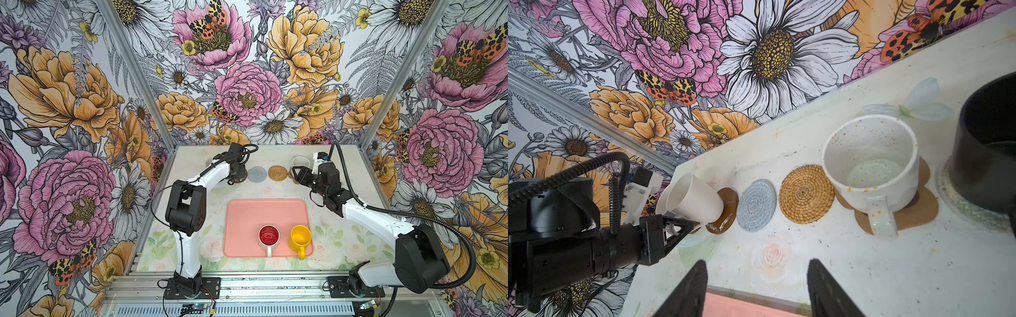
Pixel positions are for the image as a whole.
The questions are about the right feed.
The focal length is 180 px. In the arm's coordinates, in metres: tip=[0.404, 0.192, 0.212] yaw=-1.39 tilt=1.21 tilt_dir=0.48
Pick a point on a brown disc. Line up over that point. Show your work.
Brown disc: pixel (729, 204)
Spot straight below the gripper: (854, 291)
Gap right in the picture ≈ -0.226 m
Gap up in the picture ≈ 0.177 m
Picture right, in the arm's axes = (cos(yaw), sin(yaw)) = (cos(-1.39), sin(-1.39)) = (0.180, -0.984)
Picture up, in the arm's axes = (-sin(yaw), cos(yaw)) = (0.984, 0.180)
Move = gap right × picture right + gap up × picture up = -0.226 × (0.180, -0.984) + 0.177 × (0.984, 0.180) = (0.133, 0.254) m
New position = tip + move = (0.404, 0.192) + (0.133, 0.254) = (0.537, 0.446) m
Distance to move = √(0.133² + 0.254²) = 0.287 m
Already lined up (within 0.02 m)? 0.287 ≥ 0.02, so no
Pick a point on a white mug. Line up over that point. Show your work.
White mug: pixel (694, 201)
Spot straight below the gripper: (854, 291)
Gap right in the picture ≈ -0.229 m
Gap up in the picture ≈ 0.149 m
Picture right, in the arm's axes = (cos(yaw), sin(yaw)) = (cos(-1.39), sin(-1.39)) = (0.180, -0.984)
Picture up, in the arm's axes = (-sin(yaw), cos(yaw)) = (0.984, 0.180)
Move = gap right × picture right + gap up × picture up = -0.229 × (0.180, -0.984) + 0.149 × (0.984, 0.180) = (0.105, 0.252) m
New position = tip + move = (0.404, 0.192) + (0.105, 0.252) = (0.509, 0.444) m
Distance to move = √(0.105² + 0.252²) = 0.273 m
Already lined up (within 0.02 m)? 0.273 ≥ 0.02, so no
